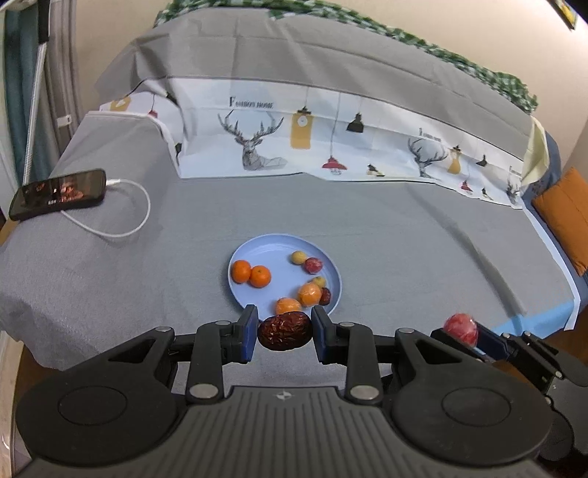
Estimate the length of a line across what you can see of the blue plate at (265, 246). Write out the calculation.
Physical span ≈ 19.8 cm
Opposite edges: (227, 279), (337, 270)
Span in pixels = √((337 − 227)² + (279 − 270)²) = 110 px
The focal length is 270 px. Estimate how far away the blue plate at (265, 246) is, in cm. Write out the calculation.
Depth = focal length × physical span ÷ span in pixels = 270 × 19.8 ÷ 110 = 48.6 cm
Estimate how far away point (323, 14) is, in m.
0.59
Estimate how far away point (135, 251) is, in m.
0.36
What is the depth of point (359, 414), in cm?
5.2
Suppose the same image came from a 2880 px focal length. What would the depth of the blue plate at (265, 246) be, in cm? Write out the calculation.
Depth = focal length × physical span ÷ span in pixels = 2880 × 19.8 ÷ 110 = 518.4 cm
